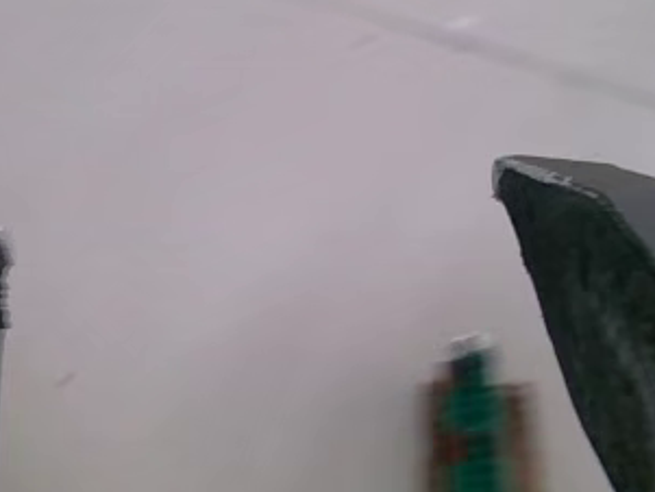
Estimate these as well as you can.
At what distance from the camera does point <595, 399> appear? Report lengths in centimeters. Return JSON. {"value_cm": 9}
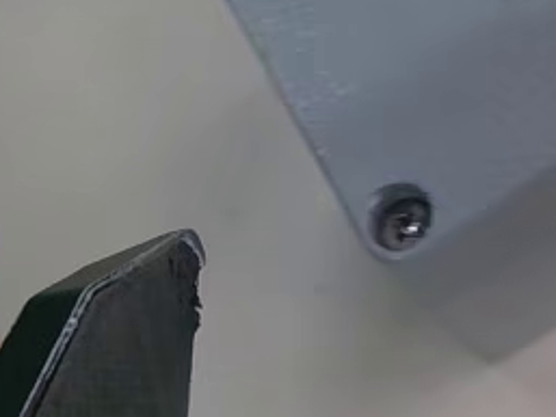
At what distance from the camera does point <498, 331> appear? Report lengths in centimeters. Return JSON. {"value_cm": 12}
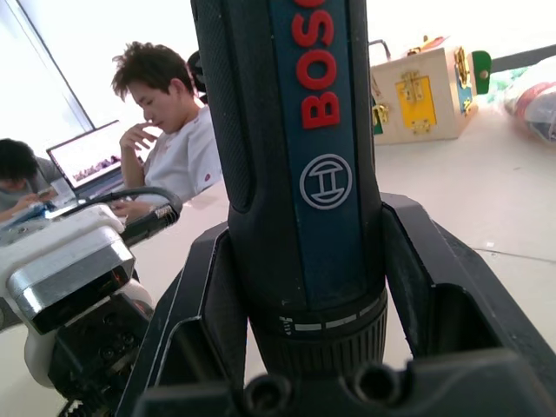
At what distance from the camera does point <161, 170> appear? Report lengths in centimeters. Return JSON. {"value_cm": 98}
